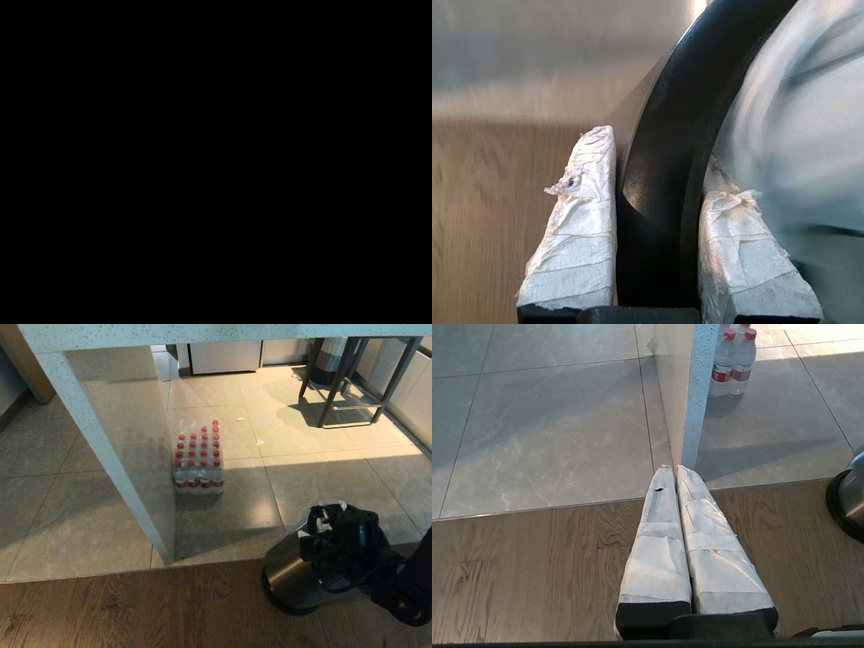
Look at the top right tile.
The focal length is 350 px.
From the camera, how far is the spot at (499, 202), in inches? 20.9 in
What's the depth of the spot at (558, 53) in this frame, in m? 0.569 m
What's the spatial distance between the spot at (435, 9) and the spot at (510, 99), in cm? 21.1 cm
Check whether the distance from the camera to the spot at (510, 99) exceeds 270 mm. Yes
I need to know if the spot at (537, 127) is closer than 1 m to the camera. Yes
